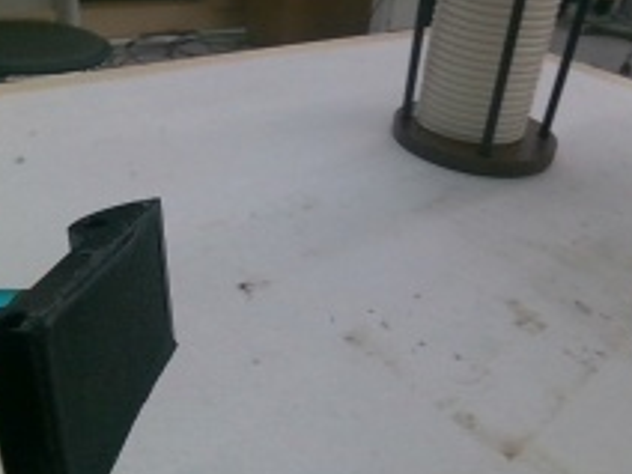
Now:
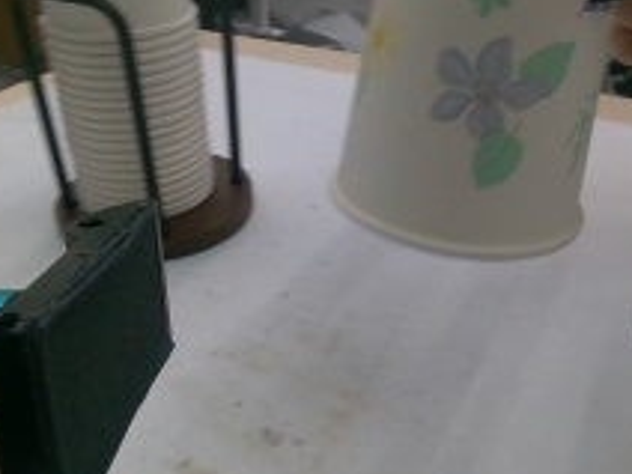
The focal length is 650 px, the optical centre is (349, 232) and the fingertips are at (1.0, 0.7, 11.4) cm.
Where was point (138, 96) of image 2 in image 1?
[514, 35]
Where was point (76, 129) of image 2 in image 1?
[445, 54]
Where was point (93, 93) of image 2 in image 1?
[475, 26]
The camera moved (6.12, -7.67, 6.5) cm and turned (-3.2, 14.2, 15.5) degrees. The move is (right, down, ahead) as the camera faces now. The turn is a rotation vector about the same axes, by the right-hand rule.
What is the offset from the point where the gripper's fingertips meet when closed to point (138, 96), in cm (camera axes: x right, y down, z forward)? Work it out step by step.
Same point in image 1: (514, 35)
Lens distortion: small
Without the rotation = (514, 35) rotated by (3.2, -14.2, -15.5) degrees = (290, -16)
Shift in x = 290 - 138 = 152 px
Pixels from centre = 290 - 349 = -59 px
Depth = (focal length × move right - pixels from centre × move ahead) / shift = (650 × 6.12 - (-59) × 6.5) / 152 = (3978 - (-383.5)) / 152 = 4361.5 / 152 = 28.7 cm
Right of the camera = (x - centre x) × depth / focal length = (138 - 349) × 28.7 / 650 = -9.3 cm
Down from the camera = (y - centre y) × depth / focal length = (96 - 232) × 28.7 / 650 = -6.0 cm
Offset = (right, down, depth) - fingertips = (-9.3, -6.0, 28.7) - (1.0, 0.7, 11.4) = (-10.3, -6.7, 17.3) cm
Would the fingertips close on that exact spot? no
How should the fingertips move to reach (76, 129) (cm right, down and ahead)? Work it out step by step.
Same point in image 1: (445, 54)
Lens distortion: small
Without the rotation = (445, 54) rotated by (3.2, -14.2, -15.5) degrees = (228, 16)
Shift in x = 228 - 76 = 152 px
Pixels from centre = 228 - 349 = -121 px
Depth = (focal length × move right - pixels from centre × move ahead) / shift = (650 × 6.12 - (-121) × 6.5) / 152 = (3978 - (-786.5)) / 152 = 4764.5 / 152 = 31.3 cm
Right of the camera = (x - centre x) × depth / focal length = (76 - 349) × 31.3 / 650 = -13.1 cm
Down from the camera = (y - centre y) × depth / focal length = (129 - 232) × 31.3 / 650 = -5.0 cm
Offset = (right, down, depth) - fingertips = (-13.1, -5.0, 31.3) - (1.0, 0.7, 11.4) = (-14.1, -5.7, 19.9) cm
Would the fingertips close on that exact spot? no
